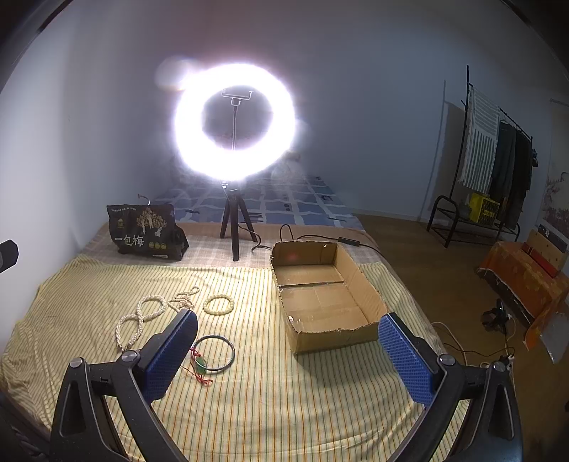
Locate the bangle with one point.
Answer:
[213,354]

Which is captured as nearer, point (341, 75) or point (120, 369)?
point (120, 369)

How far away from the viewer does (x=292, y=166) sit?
123.6 centimetres

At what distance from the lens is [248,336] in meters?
0.346

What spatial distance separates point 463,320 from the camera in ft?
2.624

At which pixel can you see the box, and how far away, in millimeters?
(324, 295), 445 millimeters

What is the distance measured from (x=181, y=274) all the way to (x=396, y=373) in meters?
0.487

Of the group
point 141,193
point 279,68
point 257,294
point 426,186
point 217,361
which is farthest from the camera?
point 426,186

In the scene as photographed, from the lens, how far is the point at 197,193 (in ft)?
3.449

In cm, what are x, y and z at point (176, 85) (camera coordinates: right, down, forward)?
(-67.2, -98.9, 93.7)

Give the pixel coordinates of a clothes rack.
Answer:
(498, 160)

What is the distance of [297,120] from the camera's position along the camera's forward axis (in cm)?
154.6

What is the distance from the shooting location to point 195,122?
1.360ft

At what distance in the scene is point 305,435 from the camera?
0.204 m

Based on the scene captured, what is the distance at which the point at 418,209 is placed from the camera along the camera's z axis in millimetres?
1949

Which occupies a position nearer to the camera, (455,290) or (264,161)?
(264,161)

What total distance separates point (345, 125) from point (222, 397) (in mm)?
1890

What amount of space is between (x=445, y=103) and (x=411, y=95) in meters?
0.438

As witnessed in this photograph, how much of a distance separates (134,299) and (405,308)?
58.5 centimetres

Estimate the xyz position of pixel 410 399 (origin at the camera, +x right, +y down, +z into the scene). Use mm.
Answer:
(191, 235, 235)
